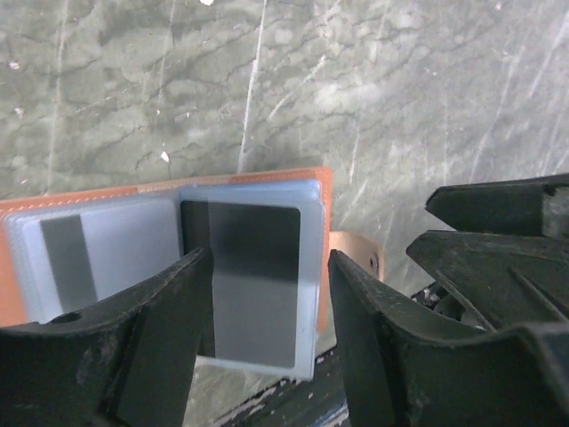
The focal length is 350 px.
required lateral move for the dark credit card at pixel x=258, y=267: left
